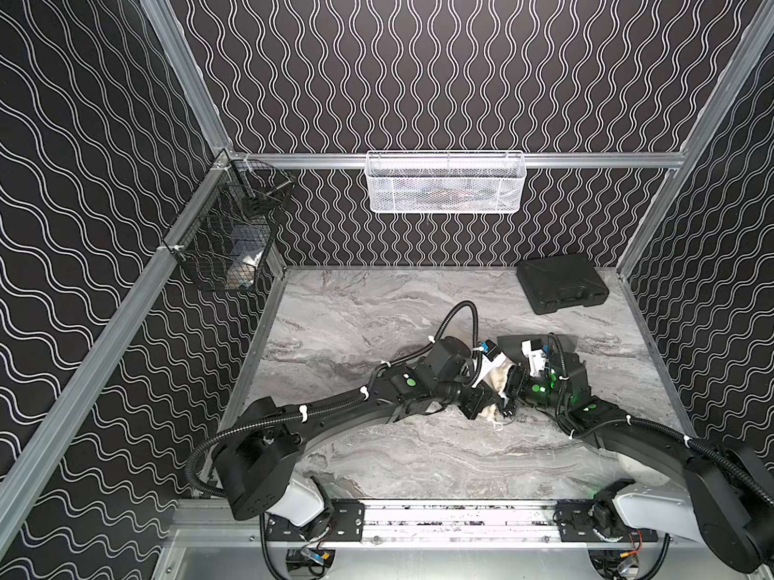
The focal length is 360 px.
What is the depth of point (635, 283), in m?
1.206
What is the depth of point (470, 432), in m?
0.886
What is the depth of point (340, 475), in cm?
82.1
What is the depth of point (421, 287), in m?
1.179
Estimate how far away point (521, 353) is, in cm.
82.7
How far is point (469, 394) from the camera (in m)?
0.690
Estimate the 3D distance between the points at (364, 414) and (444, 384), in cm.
18.7
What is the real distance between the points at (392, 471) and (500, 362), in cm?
37.1
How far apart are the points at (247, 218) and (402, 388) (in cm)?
66.2
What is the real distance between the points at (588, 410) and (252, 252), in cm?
80.3
